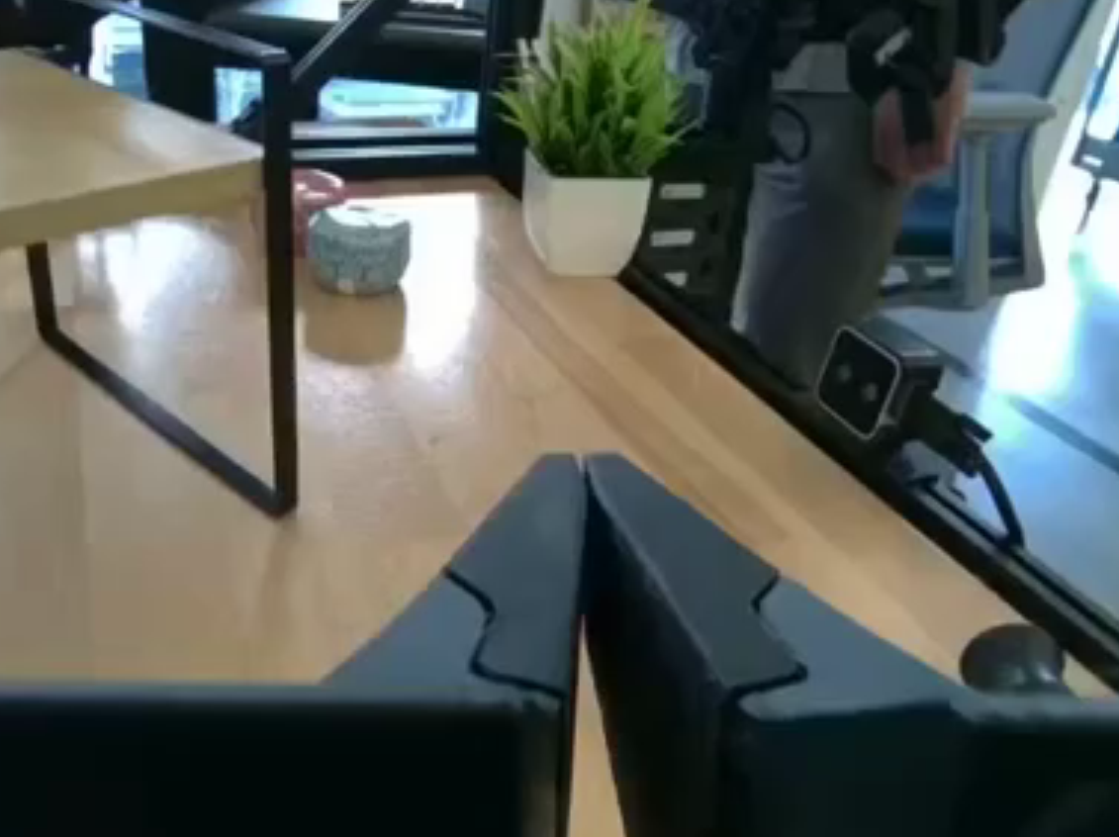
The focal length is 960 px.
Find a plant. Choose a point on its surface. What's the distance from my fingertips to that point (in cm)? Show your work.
Where the fingertips would meet: at (573, 495), depth: about 11.0 cm
Plant: at (589, 99), depth: about 56.7 cm
Ahead = object depth - fingertip depth = 56.7 - 11.0 = 45.7 cm
Right of the fingertips: about 5.2 cm
Down from the fingertips: about -15.3 cm
Total distance = sqrt(ahead^2 + right^2 + down^2) = sqrt(45.7^2 + 5.2^2 + (-15.3)^2) = 48.5 cm
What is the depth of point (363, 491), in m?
0.398
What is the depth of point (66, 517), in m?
0.366
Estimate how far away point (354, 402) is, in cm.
46.1
